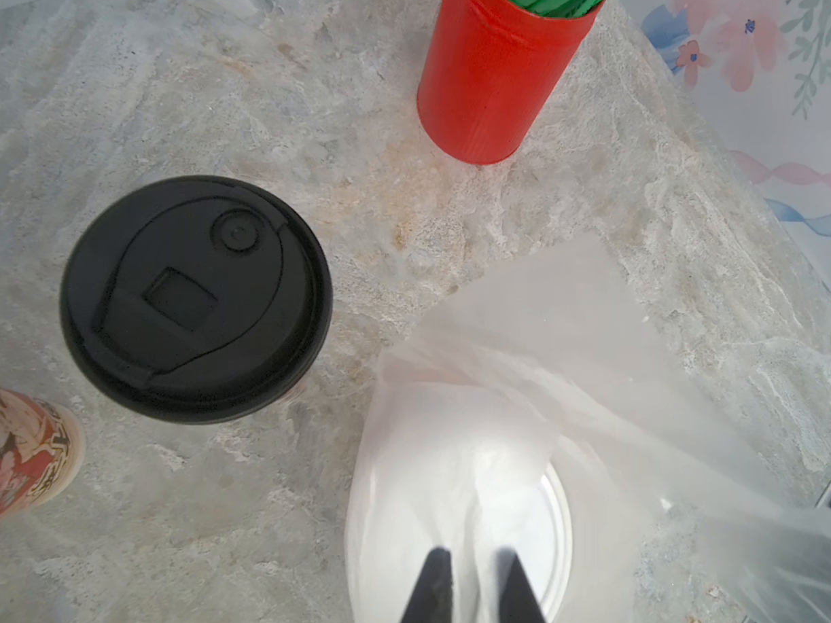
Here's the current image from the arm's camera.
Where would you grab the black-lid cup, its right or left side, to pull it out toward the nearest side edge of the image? Left
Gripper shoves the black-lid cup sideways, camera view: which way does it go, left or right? Left
